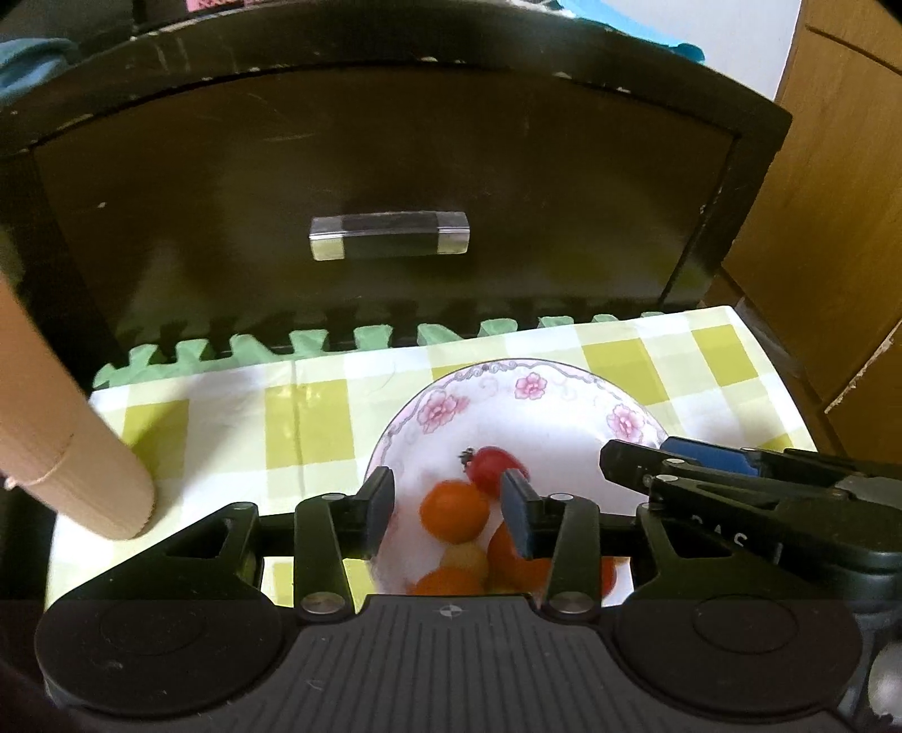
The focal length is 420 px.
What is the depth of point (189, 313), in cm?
25.5
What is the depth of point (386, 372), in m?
0.277
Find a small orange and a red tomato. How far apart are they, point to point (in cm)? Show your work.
Small orange: pixel (455, 507), depth ~ 19.6 cm
Red tomato: pixel (483, 467), depth ~ 21.4 cm
Offset in the image plane ~ 2.2 cm
Depth offset = 21.4 - 19.6 = 1.8 cm
Straight-line distance = sqrt(offset in the image plane**2 + depth offset**2) = sqrt(2.2**2 + 1.8**2) = 2.8 cm
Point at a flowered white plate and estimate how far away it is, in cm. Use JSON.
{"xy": [549, 413], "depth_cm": 25.7}
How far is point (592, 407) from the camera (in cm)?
25.2
